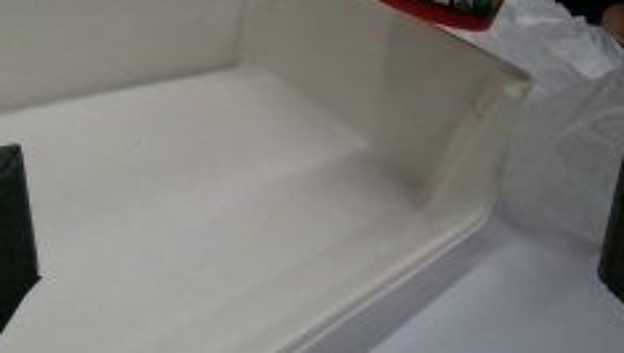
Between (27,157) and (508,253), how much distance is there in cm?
24.0

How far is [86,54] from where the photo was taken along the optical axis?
298mm

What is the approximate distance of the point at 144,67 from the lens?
0.33 m

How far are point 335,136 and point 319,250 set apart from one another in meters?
0.10

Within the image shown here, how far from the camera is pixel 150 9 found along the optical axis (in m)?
0.31

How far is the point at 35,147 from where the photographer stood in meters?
0.26

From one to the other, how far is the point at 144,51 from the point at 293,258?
0.515 ft

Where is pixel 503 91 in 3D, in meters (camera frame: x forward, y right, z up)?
(0.269, 0.086, 0.039)

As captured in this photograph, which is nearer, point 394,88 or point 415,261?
point 415,261

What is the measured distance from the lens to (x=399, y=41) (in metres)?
0.32

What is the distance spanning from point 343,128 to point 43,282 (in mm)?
198

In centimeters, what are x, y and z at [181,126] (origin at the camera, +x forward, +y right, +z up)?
(31.2, -7.2, 2.8)

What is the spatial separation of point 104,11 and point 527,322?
10.08 inches

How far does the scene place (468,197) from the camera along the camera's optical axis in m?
0.28

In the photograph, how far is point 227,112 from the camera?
333 mm

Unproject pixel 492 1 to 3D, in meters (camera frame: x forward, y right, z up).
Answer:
(0.250, 0.076, 0.075)

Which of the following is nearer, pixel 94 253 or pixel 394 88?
pixel 94 253

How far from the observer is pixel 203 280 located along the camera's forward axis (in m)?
0.23

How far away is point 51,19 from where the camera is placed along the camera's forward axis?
10.79 inches

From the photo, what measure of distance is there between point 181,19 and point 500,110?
0.19 metres
